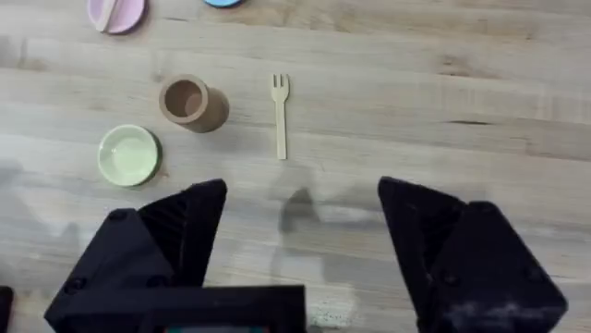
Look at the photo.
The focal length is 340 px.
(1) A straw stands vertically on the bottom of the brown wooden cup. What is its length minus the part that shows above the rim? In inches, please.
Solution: 2 inches.
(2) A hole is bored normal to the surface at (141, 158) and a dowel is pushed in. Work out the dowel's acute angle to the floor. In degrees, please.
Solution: 84 degrees.
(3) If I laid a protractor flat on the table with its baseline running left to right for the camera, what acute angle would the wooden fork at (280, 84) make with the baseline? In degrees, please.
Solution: 89 degrees.
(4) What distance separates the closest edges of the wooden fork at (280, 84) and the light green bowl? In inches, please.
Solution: 6 inches.
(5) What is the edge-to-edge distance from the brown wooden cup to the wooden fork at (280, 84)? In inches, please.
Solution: 2 inches.
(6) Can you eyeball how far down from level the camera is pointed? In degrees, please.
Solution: 84 degrees.
